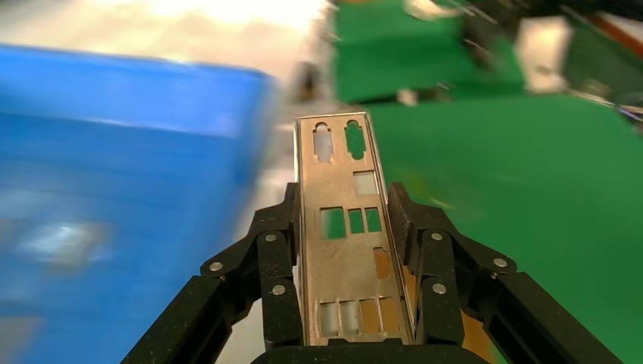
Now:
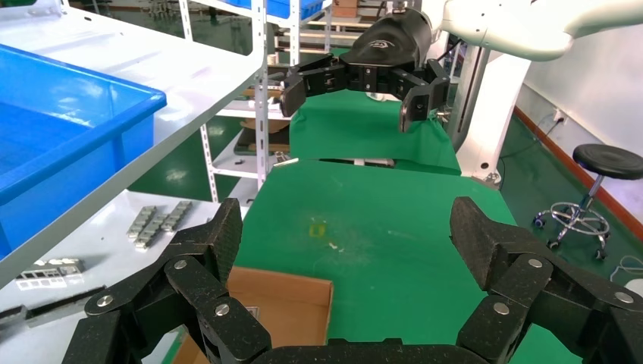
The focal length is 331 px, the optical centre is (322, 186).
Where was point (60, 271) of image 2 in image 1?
hidden
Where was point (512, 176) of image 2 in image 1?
[568, 76]
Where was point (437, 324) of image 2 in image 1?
[589, 278]
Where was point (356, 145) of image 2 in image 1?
[408, 76]
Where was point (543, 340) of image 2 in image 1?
out of view
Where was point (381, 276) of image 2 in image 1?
[504, 230]
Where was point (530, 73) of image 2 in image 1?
out of view
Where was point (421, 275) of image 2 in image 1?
[549, 222]
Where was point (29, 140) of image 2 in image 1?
[127, 165]
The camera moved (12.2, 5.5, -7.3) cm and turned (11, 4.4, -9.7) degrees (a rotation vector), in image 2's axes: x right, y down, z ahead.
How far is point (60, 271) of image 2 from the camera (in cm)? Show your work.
Match in image 1: hidden, so can't triangulate
Depth ≈ 70.5 cm
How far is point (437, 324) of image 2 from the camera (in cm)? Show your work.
Match in image 1: (589, 278)
Lens distortion: small
With the camera's turn undone = (589, 278) rotated by (-11, -4.4, 9.7) degrees = (545, 388)
Parallax in x = 545 - 437 = 108 px
Pixels from centre = 545 - 322 = 223 px
Depth = (focal length × move right - pixels from centre × move ahead) / parallax = (331 × 12.2 - 223 × (-7.3)) / 108 = (4038.2 - (-1627.9)) / 108 = 5666.1 / 108 = 52.5 cm
